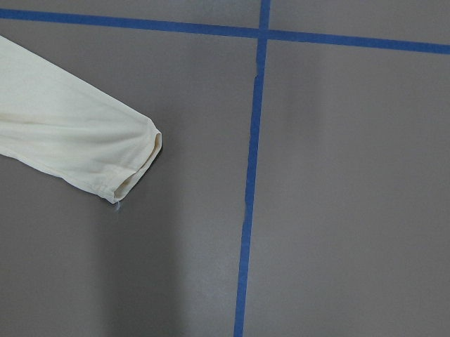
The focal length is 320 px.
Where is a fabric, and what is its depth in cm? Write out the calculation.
Pixel: (66, 129)
Edge pixels: (39, 169), (85, 83)
Apparent span = √((85 − 39)² + (169 − 83)²) = 98 px
Real span ≈ 10.4 cm
Depth = focal length × real span / apparent span = 320 × 10.4 / 98 = 34.0 cm
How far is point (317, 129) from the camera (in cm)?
35.1
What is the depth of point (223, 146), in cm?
35.0
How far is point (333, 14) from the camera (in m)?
0.34
